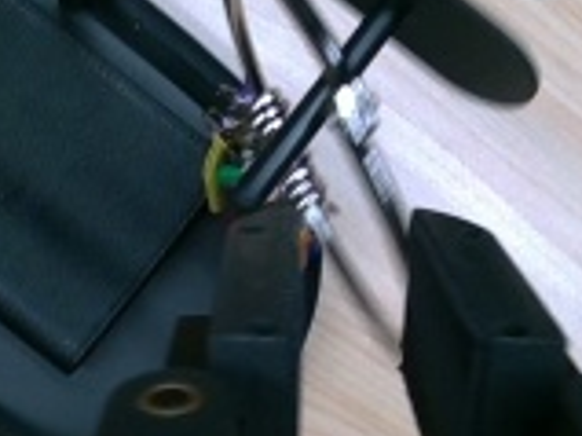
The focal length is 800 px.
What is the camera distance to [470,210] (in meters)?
0.32

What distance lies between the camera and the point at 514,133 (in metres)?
0.32

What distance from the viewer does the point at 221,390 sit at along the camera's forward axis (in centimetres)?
7.4

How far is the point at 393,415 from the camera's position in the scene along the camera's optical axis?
304mm

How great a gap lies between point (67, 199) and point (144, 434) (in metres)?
0.24

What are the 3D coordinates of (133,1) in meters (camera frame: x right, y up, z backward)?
(-0.058, 0.079, -0.296)

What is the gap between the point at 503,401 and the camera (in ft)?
0.26

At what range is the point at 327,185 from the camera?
0.31 meters

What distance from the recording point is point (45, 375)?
0.29 metres

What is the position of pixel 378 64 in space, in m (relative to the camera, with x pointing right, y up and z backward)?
(0.035, 0.060, -0.317)

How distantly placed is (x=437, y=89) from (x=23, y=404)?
198mm

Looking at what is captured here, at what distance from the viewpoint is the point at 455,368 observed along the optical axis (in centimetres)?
8.3

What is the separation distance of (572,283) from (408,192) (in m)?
0.08

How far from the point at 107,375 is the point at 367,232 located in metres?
0.11

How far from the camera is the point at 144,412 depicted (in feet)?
0.23

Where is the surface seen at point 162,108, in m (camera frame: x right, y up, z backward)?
(-0.048, 0.041, -0.303)

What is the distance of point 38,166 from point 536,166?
19.4 centimetres

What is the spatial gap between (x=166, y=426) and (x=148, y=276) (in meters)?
0.23
